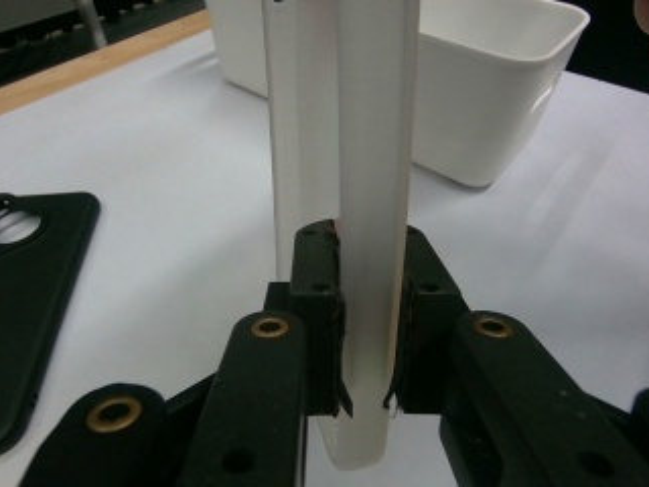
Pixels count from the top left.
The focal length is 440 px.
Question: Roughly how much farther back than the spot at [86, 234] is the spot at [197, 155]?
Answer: Estimated 6.5 centimetres.

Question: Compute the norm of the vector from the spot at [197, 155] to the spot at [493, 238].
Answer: Just about 21.6 centimetres.

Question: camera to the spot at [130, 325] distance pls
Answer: Somewhere near 22.7 centimetres.

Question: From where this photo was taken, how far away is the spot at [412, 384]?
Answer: It's about 8.1 centimetres away.

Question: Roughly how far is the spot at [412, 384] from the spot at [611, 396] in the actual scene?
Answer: It's about 17.8 centimetres.

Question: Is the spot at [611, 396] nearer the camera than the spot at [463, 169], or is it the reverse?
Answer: the spot at [611, 396]

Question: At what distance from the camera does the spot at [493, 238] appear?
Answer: The depth is 27.4 centimetres.

